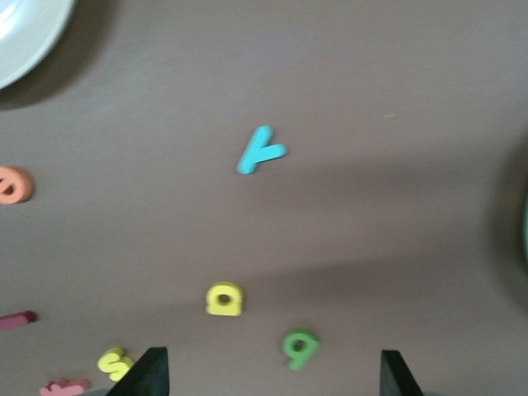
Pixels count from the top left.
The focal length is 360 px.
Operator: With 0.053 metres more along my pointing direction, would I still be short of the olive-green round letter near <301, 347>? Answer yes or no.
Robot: yes
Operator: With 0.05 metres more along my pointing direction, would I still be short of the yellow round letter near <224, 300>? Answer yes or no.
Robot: yes
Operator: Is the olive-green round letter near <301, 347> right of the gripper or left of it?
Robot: right
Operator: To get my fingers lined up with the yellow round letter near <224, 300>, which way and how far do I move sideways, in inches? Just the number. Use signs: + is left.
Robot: 1.9
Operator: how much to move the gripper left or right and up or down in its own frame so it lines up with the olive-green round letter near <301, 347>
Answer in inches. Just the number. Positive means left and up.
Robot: -0.5, -2.1
